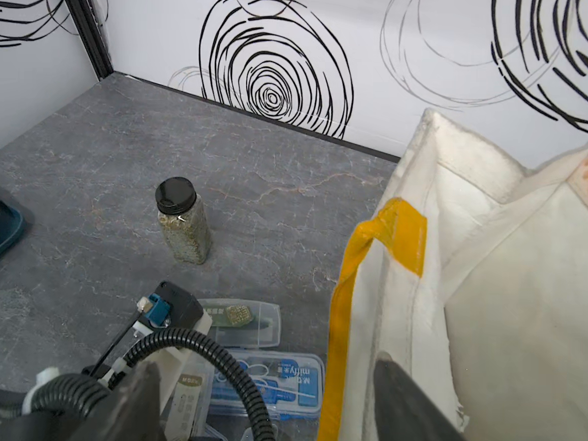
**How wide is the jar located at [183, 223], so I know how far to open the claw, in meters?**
0.051 meters

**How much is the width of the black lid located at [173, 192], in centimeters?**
4.3 centimeters

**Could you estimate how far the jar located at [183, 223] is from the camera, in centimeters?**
37.1 centimeters

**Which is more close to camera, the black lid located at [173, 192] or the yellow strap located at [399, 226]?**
the yellow strap

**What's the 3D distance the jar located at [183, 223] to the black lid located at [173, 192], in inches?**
1.3 inches

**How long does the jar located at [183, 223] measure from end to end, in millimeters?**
107 millimeters

